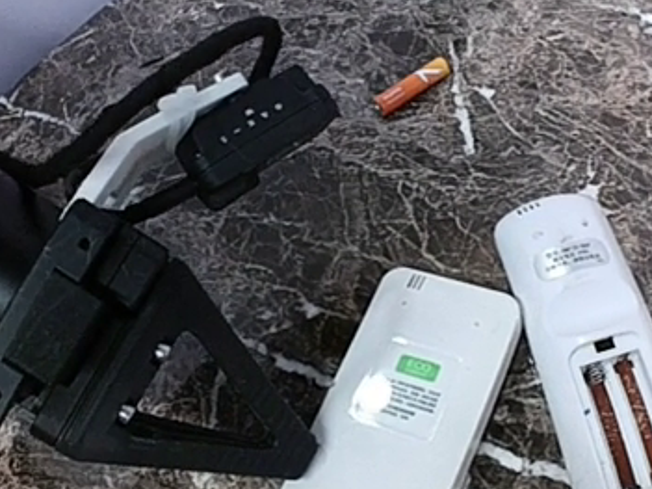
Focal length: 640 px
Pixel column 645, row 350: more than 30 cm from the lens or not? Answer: no
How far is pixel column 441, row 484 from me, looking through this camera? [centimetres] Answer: approximately 19.0 cm
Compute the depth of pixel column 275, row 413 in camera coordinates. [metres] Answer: approximately 0.195 m
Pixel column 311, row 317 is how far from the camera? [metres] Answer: approximately 0.260 m
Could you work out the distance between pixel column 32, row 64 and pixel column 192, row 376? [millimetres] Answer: approximately 362 mm
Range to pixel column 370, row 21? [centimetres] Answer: approximately 36.3 cm
